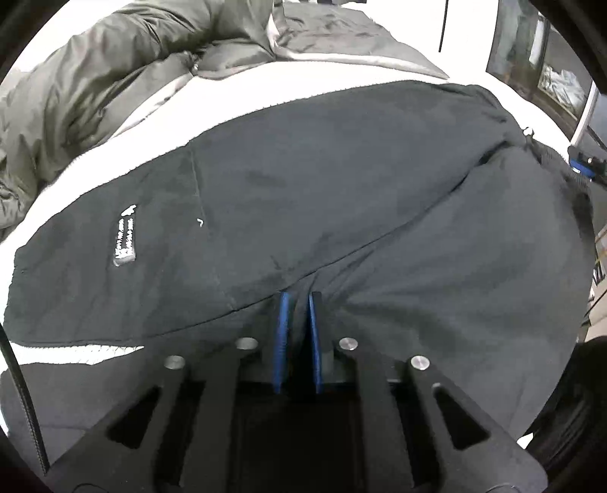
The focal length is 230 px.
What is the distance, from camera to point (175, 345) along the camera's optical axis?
13.4 cm

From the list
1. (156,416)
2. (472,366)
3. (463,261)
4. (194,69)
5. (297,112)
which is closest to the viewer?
(156,416)

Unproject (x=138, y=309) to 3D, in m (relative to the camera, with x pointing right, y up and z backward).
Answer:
(-0.125, -0.053, -0.149)

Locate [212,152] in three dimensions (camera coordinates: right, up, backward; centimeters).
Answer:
(-10.0, 10.7, -25.2)

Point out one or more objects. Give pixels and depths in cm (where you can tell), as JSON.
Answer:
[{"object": "grey-green puffy jacket", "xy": [95, 83]}, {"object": "white label", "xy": [125, 237], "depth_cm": 18.9}]

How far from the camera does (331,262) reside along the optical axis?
166mm

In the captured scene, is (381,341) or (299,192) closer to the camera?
(381,341)

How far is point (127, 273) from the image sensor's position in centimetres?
16.7

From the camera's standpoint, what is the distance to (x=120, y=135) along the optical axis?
1.160ft

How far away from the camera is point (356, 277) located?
15.7 cm

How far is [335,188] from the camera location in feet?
0.668

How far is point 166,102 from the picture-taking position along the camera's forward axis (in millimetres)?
415

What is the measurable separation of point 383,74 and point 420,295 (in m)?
0.574

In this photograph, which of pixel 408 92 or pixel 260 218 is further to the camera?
pixel 408 92

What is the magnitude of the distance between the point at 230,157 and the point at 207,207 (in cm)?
7.2

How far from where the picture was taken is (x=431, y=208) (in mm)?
183

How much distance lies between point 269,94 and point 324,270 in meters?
0.379

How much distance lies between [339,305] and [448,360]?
0.087 m
